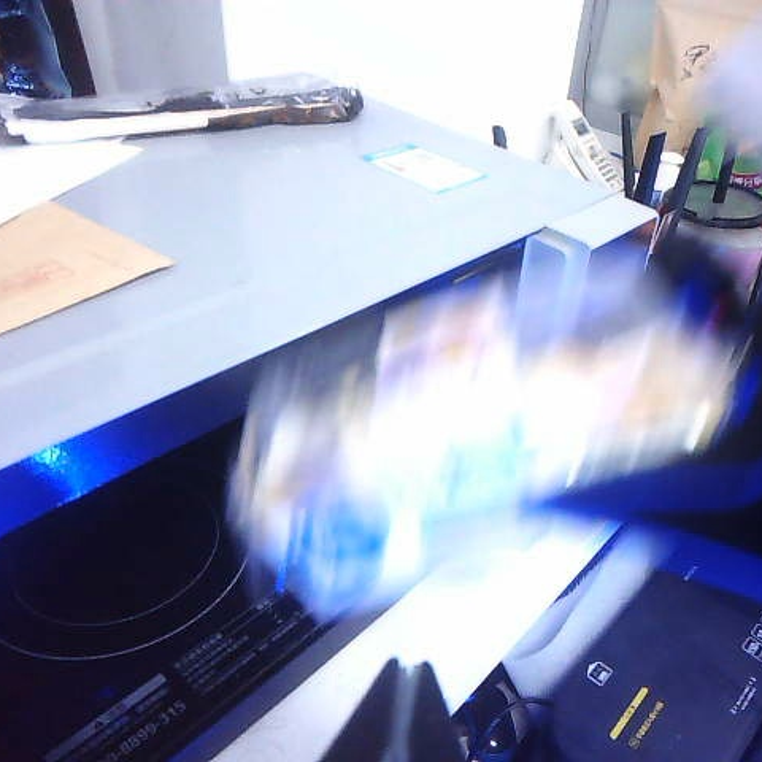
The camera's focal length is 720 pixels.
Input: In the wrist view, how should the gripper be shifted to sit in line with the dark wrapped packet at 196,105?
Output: 163 millimetres left; 14 millimetres up.
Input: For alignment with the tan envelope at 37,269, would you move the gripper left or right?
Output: Left.
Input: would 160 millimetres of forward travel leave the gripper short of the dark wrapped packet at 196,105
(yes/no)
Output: Yes.
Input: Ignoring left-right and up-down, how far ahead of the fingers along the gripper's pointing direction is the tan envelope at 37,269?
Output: Approximately 201 millimetres.
